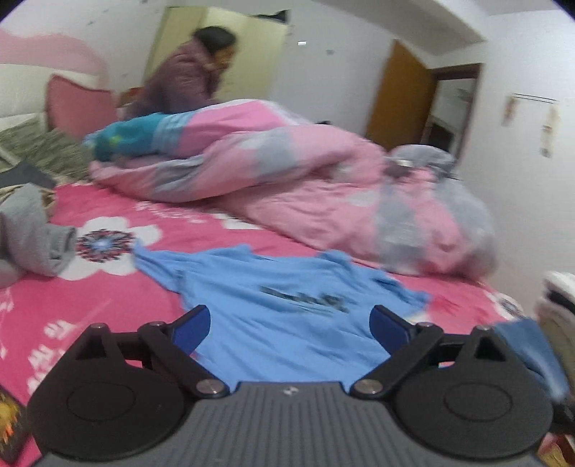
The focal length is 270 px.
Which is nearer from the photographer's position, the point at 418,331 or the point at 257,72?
the point at 418,331

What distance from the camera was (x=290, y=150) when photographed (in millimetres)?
726

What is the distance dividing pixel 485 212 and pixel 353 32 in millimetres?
2379

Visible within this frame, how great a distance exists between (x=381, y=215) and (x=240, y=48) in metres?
1.902

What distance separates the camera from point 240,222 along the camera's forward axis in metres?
0.726

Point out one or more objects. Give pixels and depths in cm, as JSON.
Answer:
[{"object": "purple jacket", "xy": [191, 75], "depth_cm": 80.8}, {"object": "pink flowered bed sheet", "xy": [72, 316], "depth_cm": 27.0}, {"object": "light blue T-shirt", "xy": [288, 305], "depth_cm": 43.4}]

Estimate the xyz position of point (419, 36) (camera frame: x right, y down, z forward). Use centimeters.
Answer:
(144.1, -232.3, 202.4)

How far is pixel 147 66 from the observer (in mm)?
1587

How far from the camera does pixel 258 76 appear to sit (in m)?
1.849

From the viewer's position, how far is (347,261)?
2.032 feet

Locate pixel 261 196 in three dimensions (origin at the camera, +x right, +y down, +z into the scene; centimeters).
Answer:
(-7.9, -14.2, 75.5)

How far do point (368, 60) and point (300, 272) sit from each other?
262.2 centimetres

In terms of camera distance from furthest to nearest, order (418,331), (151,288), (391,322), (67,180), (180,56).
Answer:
(180,56) → (67,180) → (151,288) → (391,322) → (418,331)

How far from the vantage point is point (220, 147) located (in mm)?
675

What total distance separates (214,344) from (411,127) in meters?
2.883

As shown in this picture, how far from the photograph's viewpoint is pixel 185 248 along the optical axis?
0.527m

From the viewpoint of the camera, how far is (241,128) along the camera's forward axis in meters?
0.715

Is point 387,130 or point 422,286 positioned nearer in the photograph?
point 422,286
